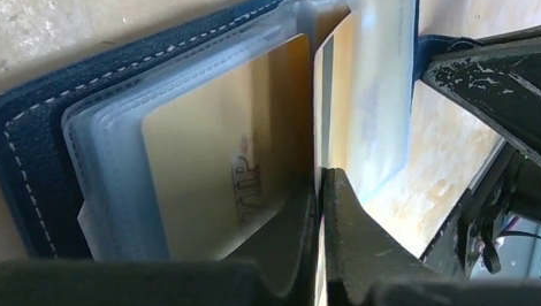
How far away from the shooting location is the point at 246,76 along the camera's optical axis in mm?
121

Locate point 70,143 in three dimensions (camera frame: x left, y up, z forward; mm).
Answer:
(36, 2, 94)

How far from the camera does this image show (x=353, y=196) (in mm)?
120

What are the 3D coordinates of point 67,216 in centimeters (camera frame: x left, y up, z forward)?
(3.8, -1.2, 10.0)

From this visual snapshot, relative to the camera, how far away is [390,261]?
0.08 meters

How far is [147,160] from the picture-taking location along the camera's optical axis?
10.3 centimetres

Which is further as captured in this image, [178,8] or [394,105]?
[394,105]

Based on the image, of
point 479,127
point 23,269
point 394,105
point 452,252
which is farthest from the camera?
point 452,252

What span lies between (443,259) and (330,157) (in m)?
0.23

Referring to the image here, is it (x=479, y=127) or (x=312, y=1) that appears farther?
(x=479, y=127)

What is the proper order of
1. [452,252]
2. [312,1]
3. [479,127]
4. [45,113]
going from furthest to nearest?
[452,252] → [479,127] → [312,1] → [45,113]

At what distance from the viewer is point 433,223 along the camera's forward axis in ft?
1.04

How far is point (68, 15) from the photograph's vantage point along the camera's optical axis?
94mm

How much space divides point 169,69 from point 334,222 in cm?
4.6

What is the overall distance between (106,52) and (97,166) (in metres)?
0.02

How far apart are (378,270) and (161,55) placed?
0.206ft

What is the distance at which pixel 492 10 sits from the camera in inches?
10.97

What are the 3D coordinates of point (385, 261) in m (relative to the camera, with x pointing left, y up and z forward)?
(-0.019, -0.018, 0.081)

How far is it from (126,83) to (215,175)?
3.2 cm

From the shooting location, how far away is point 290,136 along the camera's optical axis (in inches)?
5.65

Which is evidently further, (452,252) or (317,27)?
(452,252)

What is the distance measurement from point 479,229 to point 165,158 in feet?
1.08

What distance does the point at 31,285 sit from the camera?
0.119 feet
